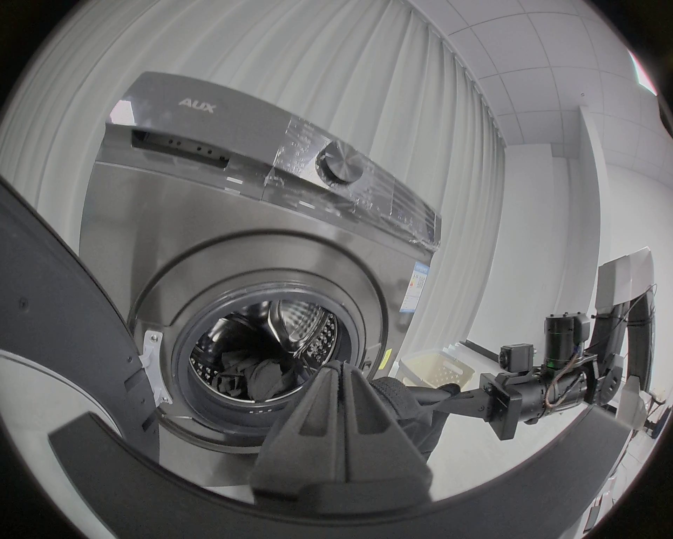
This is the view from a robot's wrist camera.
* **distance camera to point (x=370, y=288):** 315mm
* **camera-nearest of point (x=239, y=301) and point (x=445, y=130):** Point (x=239, y=301)
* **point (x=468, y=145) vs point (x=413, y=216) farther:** Point (x=468, y=145)
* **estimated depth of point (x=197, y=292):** 182mm
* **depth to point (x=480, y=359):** 1624mm
